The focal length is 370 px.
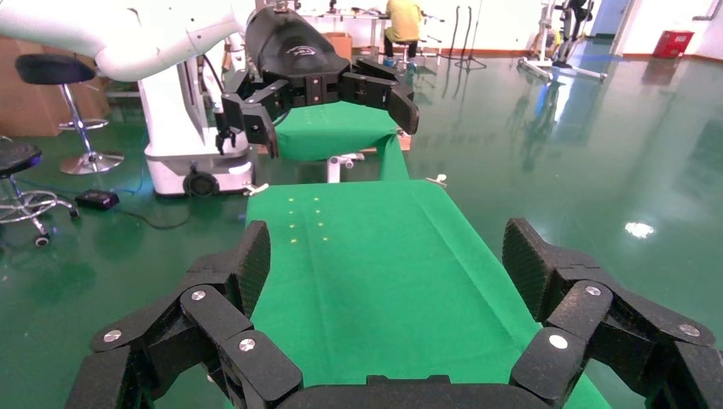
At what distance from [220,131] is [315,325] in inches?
57.70

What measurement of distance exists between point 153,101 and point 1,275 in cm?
99.9

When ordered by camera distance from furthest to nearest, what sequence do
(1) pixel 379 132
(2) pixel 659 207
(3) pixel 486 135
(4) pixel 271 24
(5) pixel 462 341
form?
(3) pixel 486 135
(2) pixel 659 207
(1) pixel 379 132
(5) pixel 462 341
(4) pixel 271 24

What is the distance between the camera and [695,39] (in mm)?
5177

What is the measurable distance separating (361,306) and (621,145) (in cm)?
306.5

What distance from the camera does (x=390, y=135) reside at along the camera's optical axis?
63.38 inches

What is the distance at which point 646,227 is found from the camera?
2.04m

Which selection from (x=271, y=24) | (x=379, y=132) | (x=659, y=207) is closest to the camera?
(x=271, y=24)

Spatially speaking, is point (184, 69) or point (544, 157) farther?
point (544, 157)

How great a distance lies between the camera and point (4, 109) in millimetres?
2603

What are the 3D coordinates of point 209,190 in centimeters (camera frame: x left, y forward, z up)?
(87.0, 208.7, 10.3)

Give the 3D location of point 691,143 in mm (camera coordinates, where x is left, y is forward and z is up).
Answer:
(-2628, 2951, 523)

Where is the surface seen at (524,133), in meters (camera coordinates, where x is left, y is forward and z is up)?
(-1.346, 3.103, 0.632)

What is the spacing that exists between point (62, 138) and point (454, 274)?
3.25m

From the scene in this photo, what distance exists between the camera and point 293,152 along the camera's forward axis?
155.8 cm

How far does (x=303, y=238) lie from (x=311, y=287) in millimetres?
173

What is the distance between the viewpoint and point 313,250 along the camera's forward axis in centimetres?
86.4

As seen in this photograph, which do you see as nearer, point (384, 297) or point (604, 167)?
point (384, 297)

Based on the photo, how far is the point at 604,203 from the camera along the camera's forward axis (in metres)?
2.24

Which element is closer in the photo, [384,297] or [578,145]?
[384,297]

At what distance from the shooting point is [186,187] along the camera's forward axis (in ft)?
6.73

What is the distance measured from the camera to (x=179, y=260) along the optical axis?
1675 millimetres

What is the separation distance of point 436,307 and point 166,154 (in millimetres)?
1803
